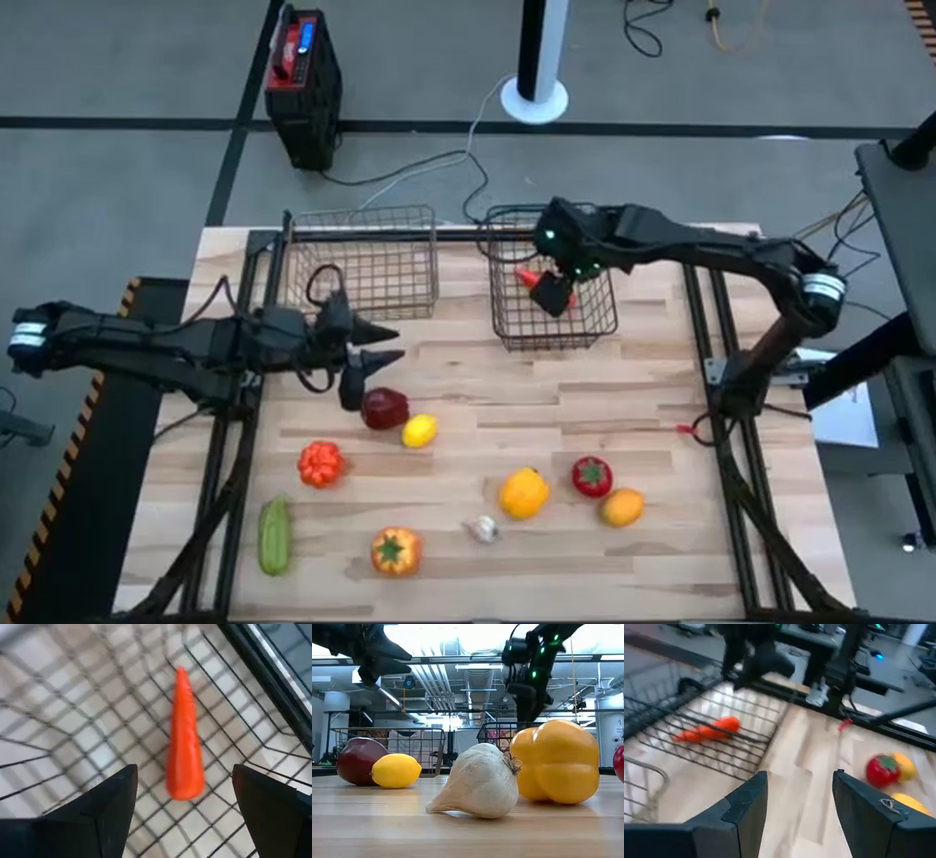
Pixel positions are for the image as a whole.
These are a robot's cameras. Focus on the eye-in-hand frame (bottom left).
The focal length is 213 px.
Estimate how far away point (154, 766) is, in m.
0.246
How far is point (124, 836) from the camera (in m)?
0.086
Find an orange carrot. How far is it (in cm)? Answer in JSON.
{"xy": [183, 740], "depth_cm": 21.9}
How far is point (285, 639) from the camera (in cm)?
26.0
